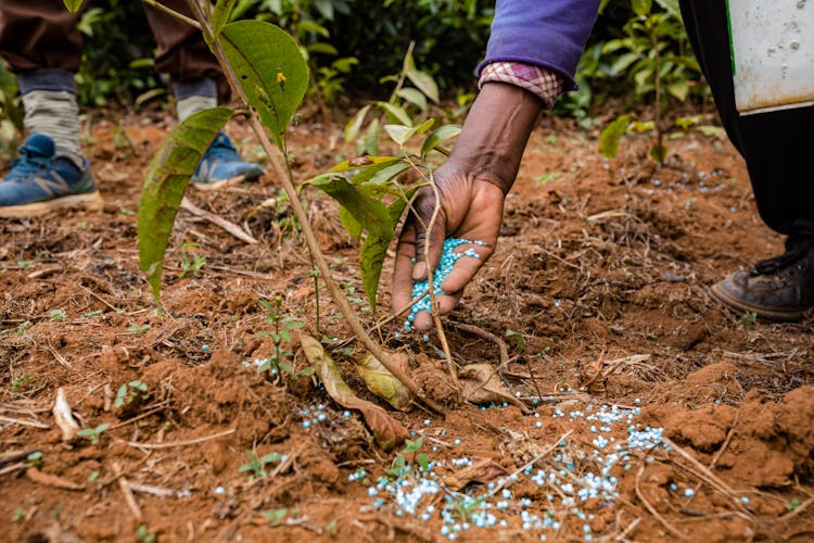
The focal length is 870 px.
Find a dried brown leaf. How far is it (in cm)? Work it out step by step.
Position in the image: (351, 400)
Edge pixels: (301, 337), (399, 444)
Size in pixels = sqrt((399 - 301)**2 + (444 - 337)**2) = 145 px
True size ~ 13.3 cm
Depth = focal length * true size / size in pixels = 870 * 13.3 / 145 = 79.8 cm
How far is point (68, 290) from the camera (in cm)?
103.6
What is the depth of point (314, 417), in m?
0.780
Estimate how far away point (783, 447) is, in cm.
75.7
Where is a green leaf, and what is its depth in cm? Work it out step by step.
Position in the image: (173, 186)
Edge pixels: (155, 301), (205, 110)
Size in pixels = sqrt((205 - 155)**2 + (301 - 110)**2) = 197 px
True size ~ 16.5 cm
Depth = focal length * true size / size in pixels = 870 * 16.5 / 197 = 72.9 cm
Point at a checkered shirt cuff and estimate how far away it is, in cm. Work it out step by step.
Position in the image: (524, 78)
Edge pixels: (483, 67), (561, 88)
Size in pixels = sqrt((561 - 483)**2 + (88 - 67)**2) = 81 px
True size ~ 9.1 cm
Depth = focal length * true size / size in pixels = 870 * 9.1 / 81 = 97.7 cm
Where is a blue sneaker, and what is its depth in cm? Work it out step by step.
Position in the image: (224, 165)
Edge pixels: (195, 168), (258, 165)
Size in pixels = sqrt((258 - 195)**2 + (168 - 165)**2) = 63 px
True size ~ 11.2 cm
Depth = focal length * true size / size in pixels = 870 * 11.2 / 63 = 154.7 cm
